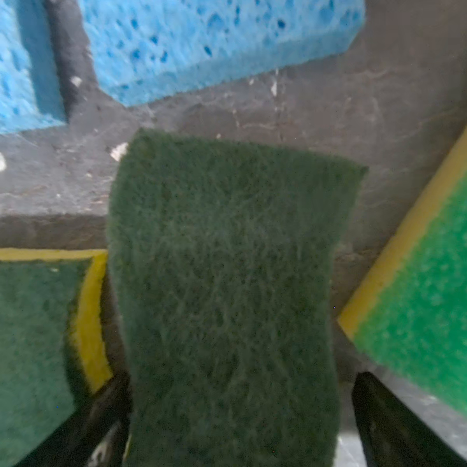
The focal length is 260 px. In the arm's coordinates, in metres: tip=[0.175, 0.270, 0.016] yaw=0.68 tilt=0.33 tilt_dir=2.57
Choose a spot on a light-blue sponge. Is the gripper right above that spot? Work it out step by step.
Light-blue sponge: at (166, 47)
Where the gripper would land: (241, 383)
Offset right in the picture: about -0.020 m
Offset up in the picture: about 0.101 m
Picture right, in the arm's axes = (cos(yaw), sin(yaw)) = (cos(0.68), sin(0.68)) = (0.778, 0.629)
Picture up, in the arm's axes = (-sin(yaw), cos(yaw)) = (-0.629, 0.778)
Move = offset right * picture right + offset up * picture up = -0.020 * (0.778, 0.629) + 0.101 * (-0.629, 0.778) = (-0.079, 0.066) m
New position = tip + move = (0.175, 0.270) + (-0.079, 0.066) = (0.096, 0.336) m
Distance to move = sqrt((-0.079)^2 + 0.066^2) = 0.103 m
Lined up (within 0.02 m)? 0.103 >= 0.02, so no
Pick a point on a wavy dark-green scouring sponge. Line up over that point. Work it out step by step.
Wavy dark-green scouring sponge: at (228, 219)
Where the gripper would land: (241, 383)
Offset right in the picture: about -0.002 m
Offset up in the picture: about 0.056 m
Picture right, in the arm's axes = (cos(yaw), sin(yaw)) = (cos(0.68), sin(0.68)) = (0.778, 0.629)
Picture up, in the arm's axes = (-sin(yaw), cos(yaw)) = (-0.629, 0.778)
Move = offset right * picture right + offset up * picture up = -0.002 * (0.778, 0.629) + 0.056 * (-0.629, 0.778) = (-0.037, 0.042) m
New position = tip + move = (0.175, 0.270) + (-0.037, 0.042) = (0.138, 0.312) m
Distance to move = sqrt((-0.037)^2 + 0.042^2) = 0.056 m
Lined up before moving (within 0.02 m)? 0.056 >= 0.02, so no
